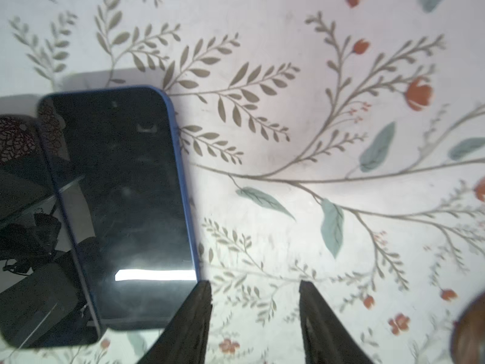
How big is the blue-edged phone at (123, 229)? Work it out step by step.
Real size ≈ 14.5 cm
Edges: (102, 89), (139, 328)
Size in the image = √((139 − 102)² + (328 − 89)²) = 242 px
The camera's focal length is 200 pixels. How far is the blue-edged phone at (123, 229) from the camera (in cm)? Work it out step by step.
Distance from the camera = focal length × real size / size in the image = 200 × 14.5 / 242 = 12.0 cm
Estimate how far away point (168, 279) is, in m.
0.13
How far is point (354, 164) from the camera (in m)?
0.12
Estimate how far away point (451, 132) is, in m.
0.12
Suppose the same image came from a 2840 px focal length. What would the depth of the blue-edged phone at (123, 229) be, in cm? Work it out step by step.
Distance from the camera = focal length × real size / size in the image = 2840 × 14.5 / 242 = 170.2 cm
